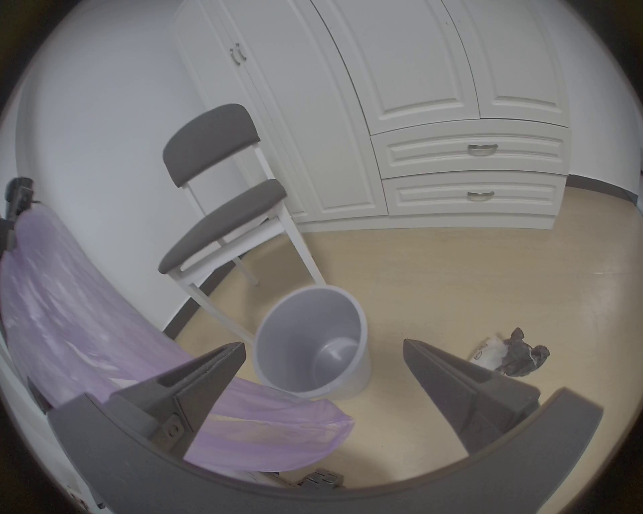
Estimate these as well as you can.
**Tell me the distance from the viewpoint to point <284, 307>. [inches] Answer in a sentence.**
Point <284, 307> sits about 15.3 inches away.

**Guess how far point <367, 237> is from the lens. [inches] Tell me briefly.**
33.6 inches from the camera.

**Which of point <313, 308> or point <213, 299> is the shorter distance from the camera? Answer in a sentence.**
Point <313, 308> is nearer the lens.

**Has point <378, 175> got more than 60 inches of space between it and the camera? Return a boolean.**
false

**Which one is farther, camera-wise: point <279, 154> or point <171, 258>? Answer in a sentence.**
It would be point <279, 154>.

